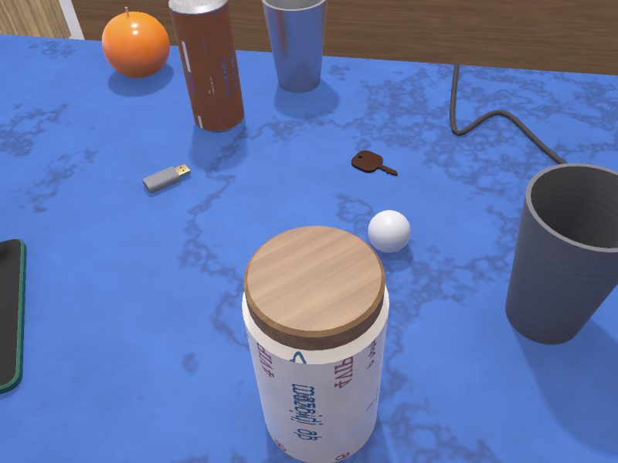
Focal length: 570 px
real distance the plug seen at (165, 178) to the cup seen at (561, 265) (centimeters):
34.8
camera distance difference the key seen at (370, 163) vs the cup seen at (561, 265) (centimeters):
20.7
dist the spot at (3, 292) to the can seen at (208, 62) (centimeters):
26.4
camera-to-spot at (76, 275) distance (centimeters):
46.3
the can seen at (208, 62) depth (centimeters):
52.5
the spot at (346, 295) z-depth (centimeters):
26.1
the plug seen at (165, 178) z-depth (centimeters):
52.7
